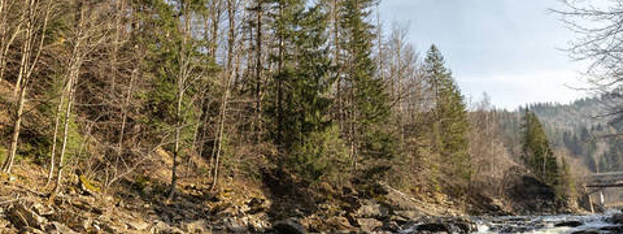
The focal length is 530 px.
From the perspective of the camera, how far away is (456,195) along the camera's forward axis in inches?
1786

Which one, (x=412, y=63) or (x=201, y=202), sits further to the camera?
(x=412, y=63)

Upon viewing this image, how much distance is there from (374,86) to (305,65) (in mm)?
6583

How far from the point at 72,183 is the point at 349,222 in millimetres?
14361

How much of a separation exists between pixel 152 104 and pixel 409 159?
807 inches

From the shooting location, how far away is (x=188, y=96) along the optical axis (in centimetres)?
2332

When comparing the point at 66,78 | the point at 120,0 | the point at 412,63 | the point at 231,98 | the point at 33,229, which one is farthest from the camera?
the point at 412,63

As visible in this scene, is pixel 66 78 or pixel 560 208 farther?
pixel 560 208

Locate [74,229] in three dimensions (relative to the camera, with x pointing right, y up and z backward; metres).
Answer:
(-6.72, -3.18, -14.90)

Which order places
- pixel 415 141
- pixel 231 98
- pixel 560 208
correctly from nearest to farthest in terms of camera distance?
pixel 231 98
pixel 415 141
pixel 560 208

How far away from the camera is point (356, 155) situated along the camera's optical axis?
109 feet

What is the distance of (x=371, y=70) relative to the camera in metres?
36.3

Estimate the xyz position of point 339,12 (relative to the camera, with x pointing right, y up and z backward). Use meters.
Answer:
(1.96, 7.47, -37.67)

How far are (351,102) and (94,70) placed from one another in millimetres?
17884

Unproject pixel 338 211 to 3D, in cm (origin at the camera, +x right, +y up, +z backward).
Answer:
(135, -488, -2806)

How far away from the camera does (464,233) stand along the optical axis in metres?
27.5

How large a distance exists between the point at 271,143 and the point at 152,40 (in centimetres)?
893

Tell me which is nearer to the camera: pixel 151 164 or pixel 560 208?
pixel 151 164

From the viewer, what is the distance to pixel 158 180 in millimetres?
21868

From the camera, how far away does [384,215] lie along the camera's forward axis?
29.7 m

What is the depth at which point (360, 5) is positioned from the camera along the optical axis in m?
40.5

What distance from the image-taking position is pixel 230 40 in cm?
2690

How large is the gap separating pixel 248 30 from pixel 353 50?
818 cm
